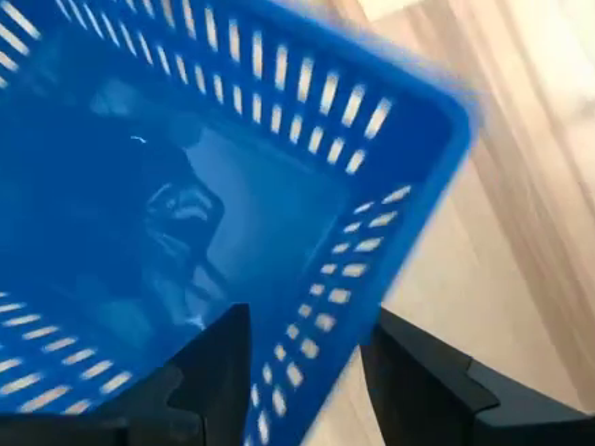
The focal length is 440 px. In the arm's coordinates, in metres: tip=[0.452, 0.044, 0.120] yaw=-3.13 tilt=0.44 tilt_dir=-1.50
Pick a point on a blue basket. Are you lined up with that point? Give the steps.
Blue basket: pixel (204, 166)
Where the gripper would land: (295, 298)
Gap right in the image ~ -0.043 m
Gap up in the image ~ 0.063 m
Image right, in the arm's axes = (cos(yaw), sin(yaw)) = (cos(-3.13), sin(-3.13)) = (-1.000, -0.012)
Image up, in the arm's axes = (-sin(yaw), cos(yaw)) = (0.012, -1.000)
Move = gap right * image right + gap up * image up = -0.043 * (-1.000, -0.012) + 0.063 * (0.012, -1.000) = (0.044, -0.062) m
Target = tip + move = (0.452, 0.044) + (0.044, -0.062) = (0.496, -0.018) m
Distance to move = sqrt(0.044**2 + (-0.062)**2) = 0.076 m
Lined up (within 0.02 m)? 0.076 >= 0.02, so no
